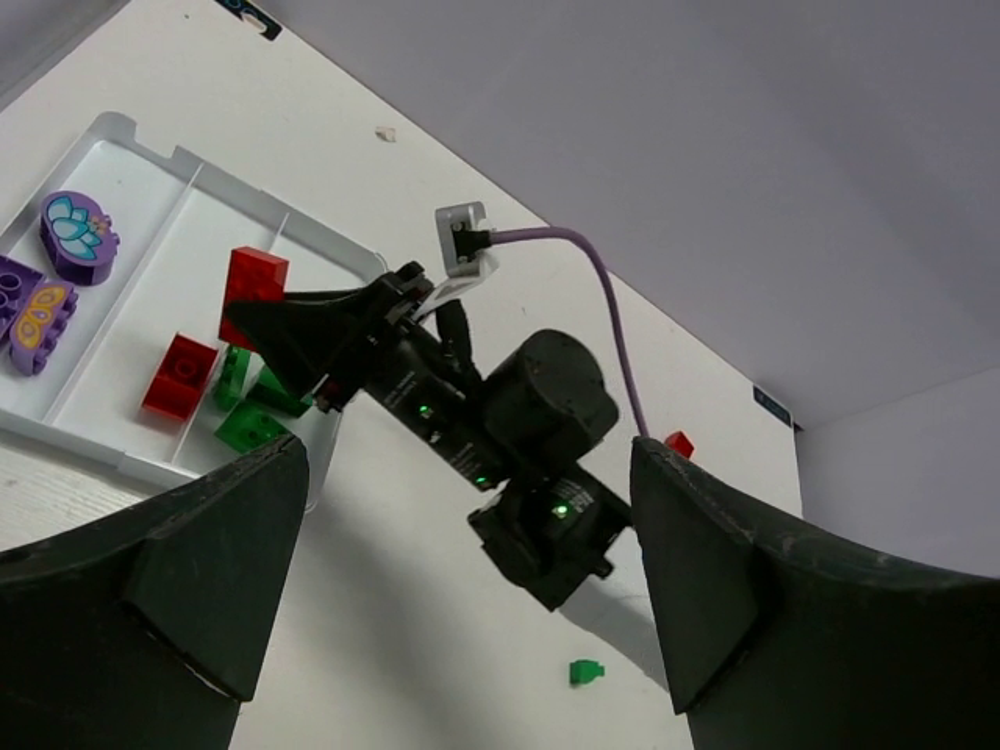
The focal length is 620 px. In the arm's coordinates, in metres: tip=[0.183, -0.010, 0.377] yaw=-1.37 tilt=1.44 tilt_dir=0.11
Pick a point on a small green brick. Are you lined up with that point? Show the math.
Small green brick: pixel (247, 428)
Where the gripper would land if it went straight down: (144, 625)
Offset right in the image ≈ 0.031 m
Offset up in the image ≈ 0.145 m
Image right, in the arm's axes = (cos(yaw), sin(yaw)) = (cos(-1.37), sin(-1.37)) = (0.199, -0.980)
Image up, in the arm's axes = (-sin(yaw), cos(yaw)) = (0.980, 0.199)
Move = offset right × image right + offset up × image up = 0.031 × (0.199, -0.980) + 0.145 × (0.980, 0.199) = (0.148, -0.002) m
New position = tip + move = (0.183, -0.010) + (0.148, -0.002) = (0.331, -0.012) m
Length of the move = √(0.148² + (-0.002)²) = 0.148 m
Lined up (within 0.02 m)? 0.148 ≥ 0.02, so no
